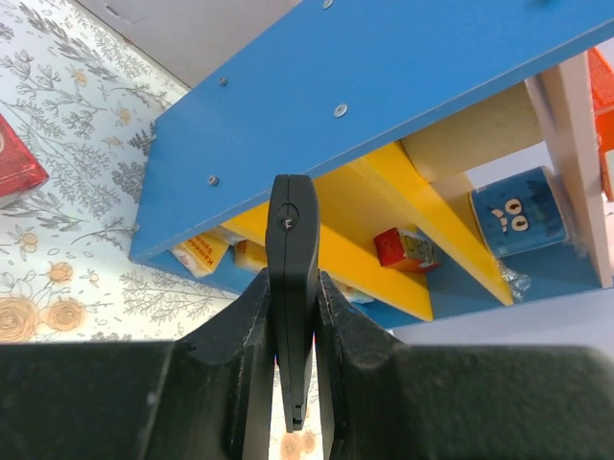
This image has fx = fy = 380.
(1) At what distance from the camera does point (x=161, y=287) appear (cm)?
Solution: 41.6 centimeters
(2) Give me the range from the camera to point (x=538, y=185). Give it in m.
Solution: 0.512 meters
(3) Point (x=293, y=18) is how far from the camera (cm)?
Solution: 34.5 centimeters
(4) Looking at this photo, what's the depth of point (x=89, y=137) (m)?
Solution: 0.403 meters
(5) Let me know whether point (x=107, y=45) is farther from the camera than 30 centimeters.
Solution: yes
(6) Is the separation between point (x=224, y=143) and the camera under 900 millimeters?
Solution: yes
